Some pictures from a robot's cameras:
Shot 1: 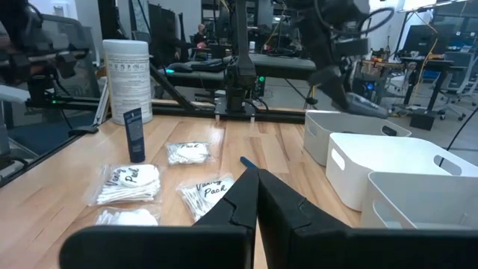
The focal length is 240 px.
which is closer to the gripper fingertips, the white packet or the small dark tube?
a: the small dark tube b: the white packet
b: the white packet
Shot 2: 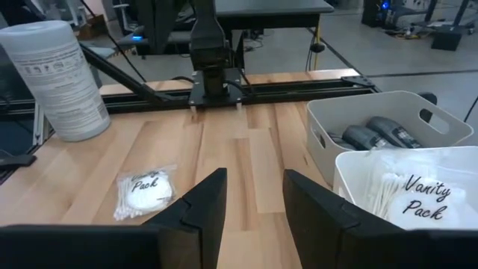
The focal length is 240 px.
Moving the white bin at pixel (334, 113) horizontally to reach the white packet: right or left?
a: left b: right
a: left
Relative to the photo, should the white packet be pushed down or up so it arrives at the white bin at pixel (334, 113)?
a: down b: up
b: up
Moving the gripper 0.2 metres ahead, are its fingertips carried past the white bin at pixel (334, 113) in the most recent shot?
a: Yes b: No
b: No
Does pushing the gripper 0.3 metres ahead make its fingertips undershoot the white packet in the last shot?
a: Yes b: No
b: No
